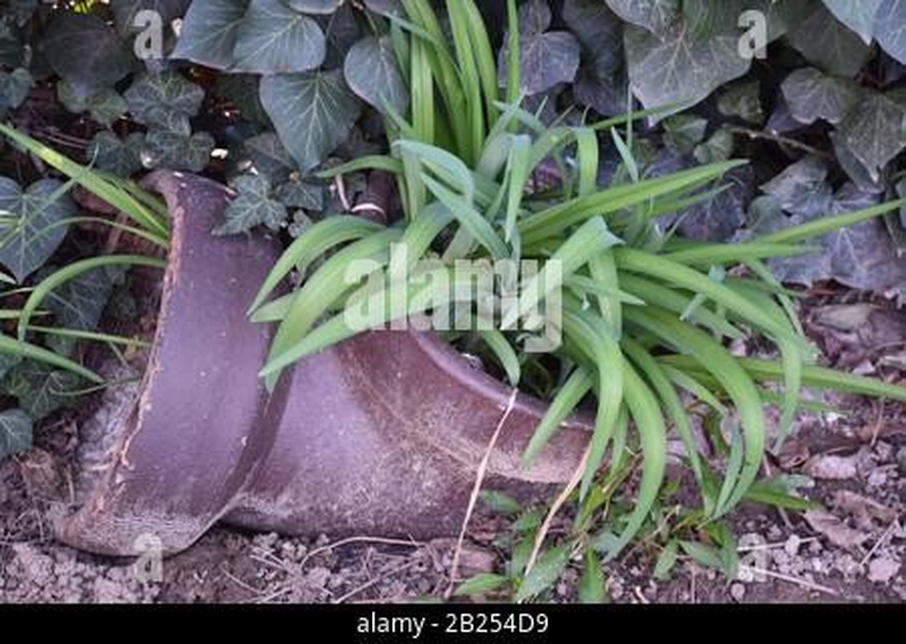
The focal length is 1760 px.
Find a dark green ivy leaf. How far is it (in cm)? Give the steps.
Pixel: (311, 113)
Edge pixels: (284, 75), (333, 149)
Size in the image = √((333 - 284)² + (149 - 75)²) = 89 px
True size ≈ 7.2 cm
Distance = focal length × true size / size in the image = 1760 × 7.2 / 89 = 142.4 cm
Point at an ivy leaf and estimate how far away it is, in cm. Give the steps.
Pixel: (679, 65)
Edge pixels: (629, 67), (747, 63)
Size in the image = √((747 - 629)² + (67 - 63)²) = 118 px
True size ≈ 9.7 cm
Distance = focal length × true size / size in the image = 1760 × 9.7 / 118 = 144.7 cm
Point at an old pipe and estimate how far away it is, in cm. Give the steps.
Pixel: (292, 435)
Edge pixels: (139, 395), (578, 459)
Size in the image = √((578 - 139)² + (459 - 395)²) = 444 px
True size ≈ 35.3 cm
Distance = focal length × true size / size in the image = 1760 × 35.3 / 444 = 139.9 cm
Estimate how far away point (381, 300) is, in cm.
126.8
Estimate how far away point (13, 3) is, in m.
1.464
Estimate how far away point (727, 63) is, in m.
1.440
